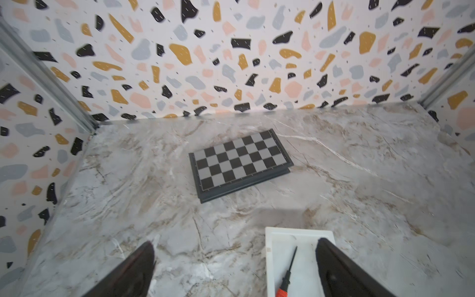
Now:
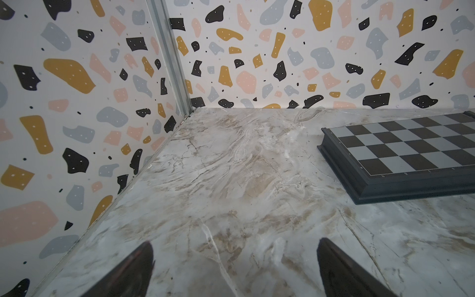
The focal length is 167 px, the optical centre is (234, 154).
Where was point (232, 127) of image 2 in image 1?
[133, 148]
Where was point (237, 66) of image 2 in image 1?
[126, 89]
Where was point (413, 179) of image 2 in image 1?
[223, 187]
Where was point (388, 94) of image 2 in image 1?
[248, 103]
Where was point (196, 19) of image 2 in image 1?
[66, 53]
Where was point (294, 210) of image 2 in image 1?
[168, 215]
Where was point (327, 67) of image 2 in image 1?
[201, 88]
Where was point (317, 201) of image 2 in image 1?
[182, 206]
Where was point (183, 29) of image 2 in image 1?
[55, 61]
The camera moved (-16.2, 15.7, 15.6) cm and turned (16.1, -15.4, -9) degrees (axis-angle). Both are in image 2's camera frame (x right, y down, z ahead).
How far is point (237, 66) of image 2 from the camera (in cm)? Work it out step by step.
In image 1: (126, 89)
Lens distortion: small, but non-square pixels can throw off triangulation
Depth by eye: about 44.8 cm
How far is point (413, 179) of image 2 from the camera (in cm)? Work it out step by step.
In image 1: (223, 187)
Lens distortion: small
Without the rotation = (223, 187) rotated by (-16.1, 15.4, 9) degrees = (260, 242)
Parallax in x = 260 - 413 = -153 px
Pixels from centre = 260 - 234 = 26 px
Depth = (focal length * move right - pixels from centre * move ahead) / parallax = (167 * (-16.2) - 26 * 15.6) / (-153) = (-2705.4 - 405.6) / (-153) = -3111 / (-153) = 20.3 cm
